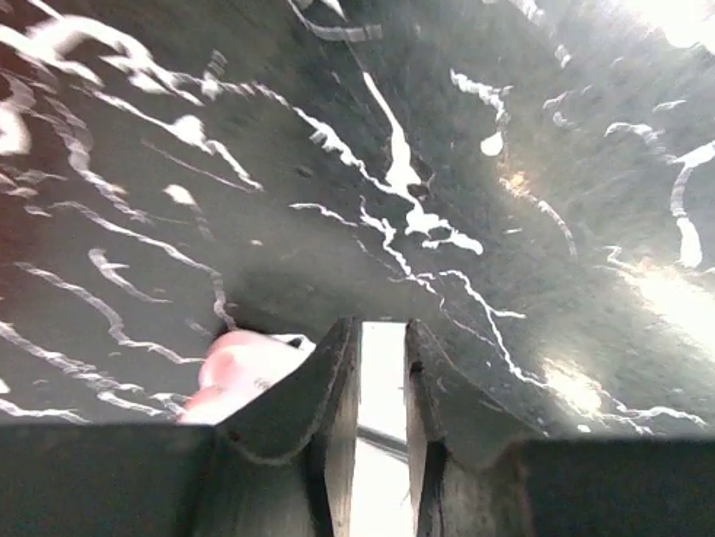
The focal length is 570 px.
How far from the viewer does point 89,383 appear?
0.720 feet

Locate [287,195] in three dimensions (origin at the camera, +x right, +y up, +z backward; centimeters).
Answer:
(-2.0, 2.1, -16.5)

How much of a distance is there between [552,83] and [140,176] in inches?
4.56

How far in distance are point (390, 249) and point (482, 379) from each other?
68 millimetres

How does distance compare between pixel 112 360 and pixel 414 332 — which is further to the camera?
pixel 112 360

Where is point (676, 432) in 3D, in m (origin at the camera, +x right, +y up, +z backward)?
(0.130, -0.067, -0.224)

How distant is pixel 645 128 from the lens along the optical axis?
0.147m

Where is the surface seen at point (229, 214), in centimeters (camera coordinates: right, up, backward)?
(-3.8, 1.6, -17.0)

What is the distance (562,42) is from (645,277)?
83 mm

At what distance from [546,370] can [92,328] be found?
162 millimetres

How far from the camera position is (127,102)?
0.494 ft

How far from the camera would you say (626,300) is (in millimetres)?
183

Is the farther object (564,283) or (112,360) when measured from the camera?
(112,360)

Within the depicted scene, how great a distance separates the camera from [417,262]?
0.178 metres

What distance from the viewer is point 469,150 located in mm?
154

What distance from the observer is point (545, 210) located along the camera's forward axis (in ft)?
0.538

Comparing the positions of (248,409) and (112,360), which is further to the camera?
(112,360)

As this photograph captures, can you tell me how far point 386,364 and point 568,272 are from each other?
0.231 feet

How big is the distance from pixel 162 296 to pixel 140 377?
0.142 ft

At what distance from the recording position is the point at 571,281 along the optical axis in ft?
0.588

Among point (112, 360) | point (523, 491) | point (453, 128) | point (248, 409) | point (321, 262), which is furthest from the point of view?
point (112, 360)

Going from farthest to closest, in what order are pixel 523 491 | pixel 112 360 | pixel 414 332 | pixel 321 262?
1. pixel 112 360
2. pixel 321 262
3. pixel 414 332
4. pixel 523 491

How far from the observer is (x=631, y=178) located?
0.156 meters
